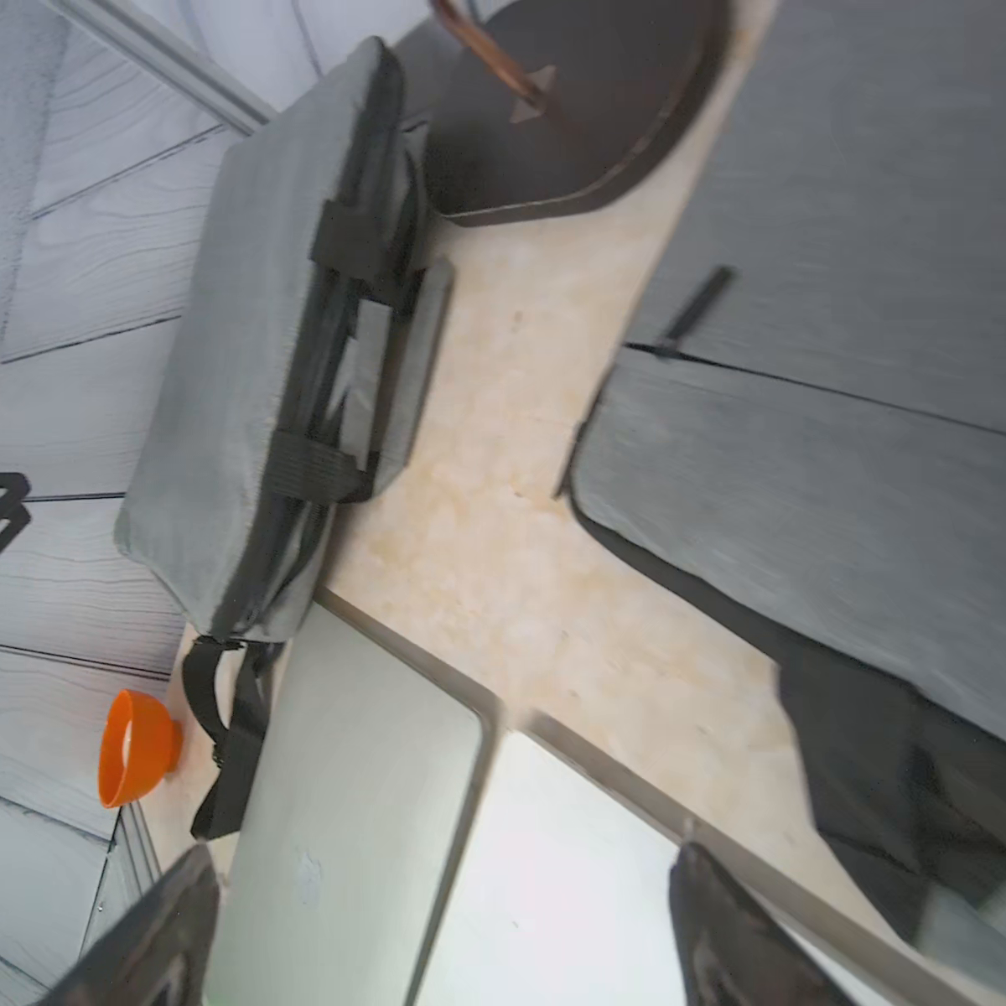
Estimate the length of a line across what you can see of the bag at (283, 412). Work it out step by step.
True span ≈ 46.9 cm
Opposite edges: (196, 714), (389, 52)
Apparent span = sqrt((389 - 196)^2 + (714 - 52)^2) = 690 px
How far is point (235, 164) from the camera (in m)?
0.496
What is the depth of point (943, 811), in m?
0.140
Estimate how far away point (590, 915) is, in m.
0.224
